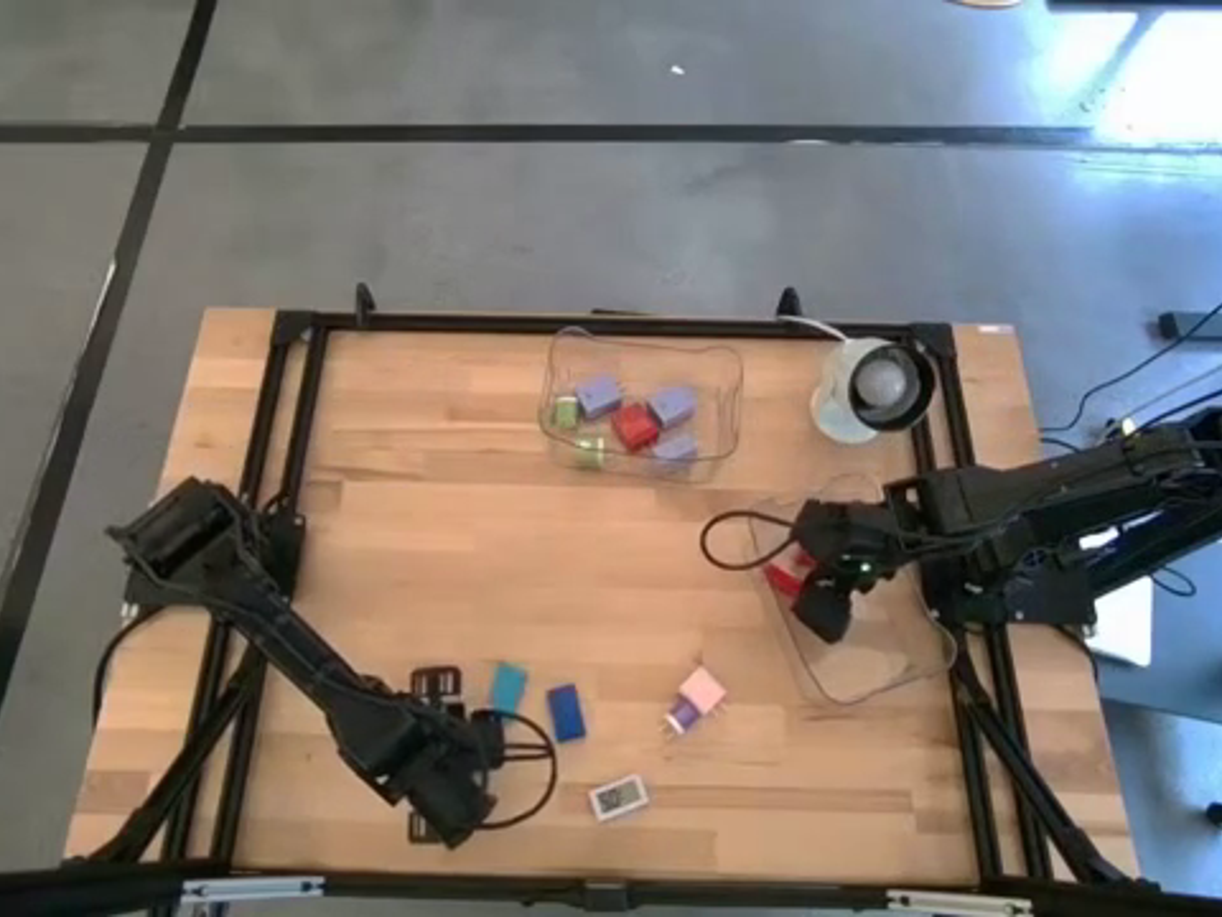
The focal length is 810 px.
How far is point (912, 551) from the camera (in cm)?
78.0
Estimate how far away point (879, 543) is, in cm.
79.9
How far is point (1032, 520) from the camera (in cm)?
88.2
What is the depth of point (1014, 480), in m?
0.752
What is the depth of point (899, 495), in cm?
80.0
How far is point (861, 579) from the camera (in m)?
0.884
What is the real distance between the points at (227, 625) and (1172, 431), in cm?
80.9
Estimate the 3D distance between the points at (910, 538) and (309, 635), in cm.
55.7
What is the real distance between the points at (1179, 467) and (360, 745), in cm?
74.6
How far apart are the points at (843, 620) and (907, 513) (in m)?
0.146
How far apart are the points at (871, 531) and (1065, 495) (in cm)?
17.0
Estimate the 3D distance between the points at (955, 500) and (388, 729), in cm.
56.3
